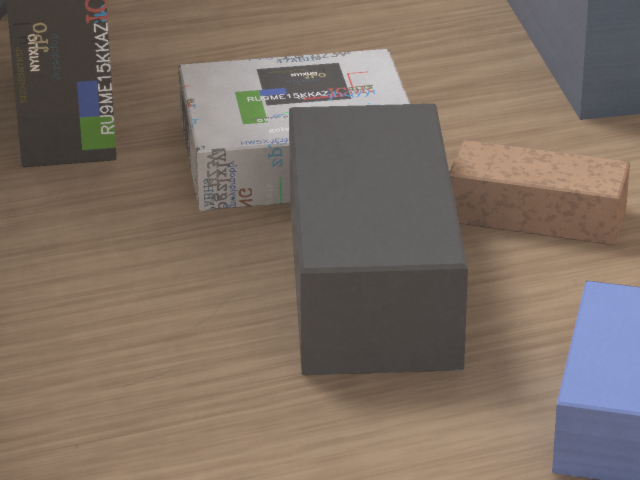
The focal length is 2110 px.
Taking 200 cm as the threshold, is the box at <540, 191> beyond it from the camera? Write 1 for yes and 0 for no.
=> 0
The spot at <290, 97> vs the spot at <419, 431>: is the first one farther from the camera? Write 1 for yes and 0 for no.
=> 1
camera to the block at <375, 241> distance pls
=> 70.1 cm
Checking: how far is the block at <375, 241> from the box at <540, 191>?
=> 9.8 cm
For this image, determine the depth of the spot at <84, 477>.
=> 66.5 cm
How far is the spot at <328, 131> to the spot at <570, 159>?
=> 9.5 cm
